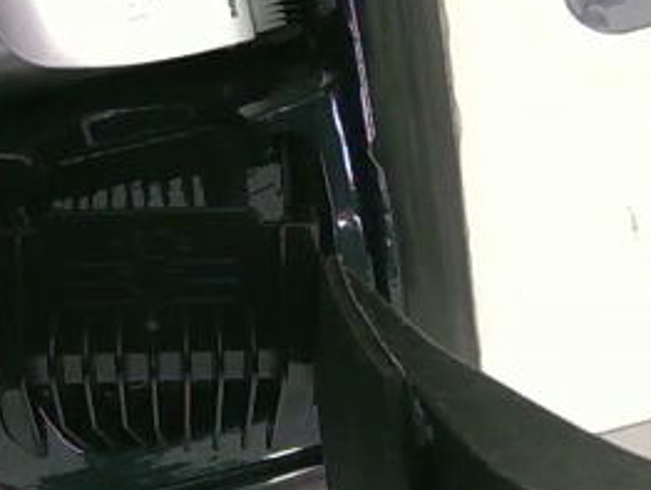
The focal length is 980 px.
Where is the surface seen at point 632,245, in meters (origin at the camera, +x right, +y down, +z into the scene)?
(0.047, 0.000, 0.163)

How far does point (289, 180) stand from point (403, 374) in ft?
0.199

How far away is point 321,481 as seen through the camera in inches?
6.92

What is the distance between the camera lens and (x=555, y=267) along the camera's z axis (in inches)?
6.33

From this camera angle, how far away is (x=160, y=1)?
146 millimetres

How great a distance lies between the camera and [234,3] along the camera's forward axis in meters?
0.152

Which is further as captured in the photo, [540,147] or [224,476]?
[224,476]

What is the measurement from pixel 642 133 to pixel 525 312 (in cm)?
3.3

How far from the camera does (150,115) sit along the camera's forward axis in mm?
151

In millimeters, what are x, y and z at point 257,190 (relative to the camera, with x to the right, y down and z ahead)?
(-11, -9, 156)

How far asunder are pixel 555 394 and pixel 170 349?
0.224 ft

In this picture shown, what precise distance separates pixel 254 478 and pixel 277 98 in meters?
0.067

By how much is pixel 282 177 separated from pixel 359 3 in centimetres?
3.1

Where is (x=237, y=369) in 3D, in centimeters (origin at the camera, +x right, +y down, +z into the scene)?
(-1.3, 1.8, 14.2)

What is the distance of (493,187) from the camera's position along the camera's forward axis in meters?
0.151

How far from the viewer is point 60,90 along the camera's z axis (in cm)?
14.6

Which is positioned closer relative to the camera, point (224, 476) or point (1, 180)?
point (1, 180)

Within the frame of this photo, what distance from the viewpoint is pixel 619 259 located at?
0.163 metres

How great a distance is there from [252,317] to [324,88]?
0.037 meters

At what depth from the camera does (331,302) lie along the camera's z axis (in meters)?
0.130
